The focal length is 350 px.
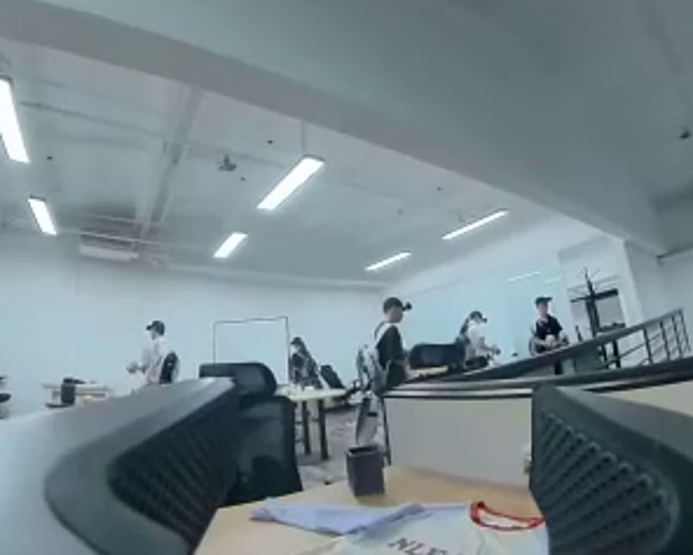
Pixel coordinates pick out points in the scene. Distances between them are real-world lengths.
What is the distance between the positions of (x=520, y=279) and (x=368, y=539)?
5.307 m

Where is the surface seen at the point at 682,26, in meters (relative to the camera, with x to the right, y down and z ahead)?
(3.209, -2.255, 1.962)

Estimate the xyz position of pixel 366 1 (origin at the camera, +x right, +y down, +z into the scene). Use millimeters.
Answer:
(88, -1506, 1576)

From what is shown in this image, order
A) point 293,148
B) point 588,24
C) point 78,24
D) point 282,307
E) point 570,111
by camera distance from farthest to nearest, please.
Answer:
1. point 282,307
2. point 293,148
3. point 570,111
4. point 588,24
5. point 78,24

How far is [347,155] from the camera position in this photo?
426.7 centimetres

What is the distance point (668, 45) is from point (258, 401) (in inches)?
179.44

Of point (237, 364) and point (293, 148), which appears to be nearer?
point (237, 364)

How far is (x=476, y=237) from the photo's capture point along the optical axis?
5909 millimetres

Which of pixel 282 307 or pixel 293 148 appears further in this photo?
pixel 282 307

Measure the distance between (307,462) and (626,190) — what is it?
5224 millimetres

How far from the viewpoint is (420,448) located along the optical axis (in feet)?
3.691

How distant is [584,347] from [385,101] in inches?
85.78

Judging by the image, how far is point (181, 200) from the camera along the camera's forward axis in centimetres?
510.1

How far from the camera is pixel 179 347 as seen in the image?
5.688 meters

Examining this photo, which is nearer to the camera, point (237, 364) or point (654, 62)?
point (237, 364)

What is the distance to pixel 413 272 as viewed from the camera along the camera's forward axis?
668.0 cm

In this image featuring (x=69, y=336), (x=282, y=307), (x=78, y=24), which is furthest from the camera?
(x=282, y=307)

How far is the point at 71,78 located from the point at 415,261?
586.6cm

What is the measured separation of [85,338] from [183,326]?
5.149 ft

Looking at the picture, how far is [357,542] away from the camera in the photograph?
2.155ft

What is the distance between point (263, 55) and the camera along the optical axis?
3.790ft

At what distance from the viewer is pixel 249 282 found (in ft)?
21.348

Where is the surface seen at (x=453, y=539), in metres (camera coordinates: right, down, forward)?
(0.196, 0.525, 0.619)
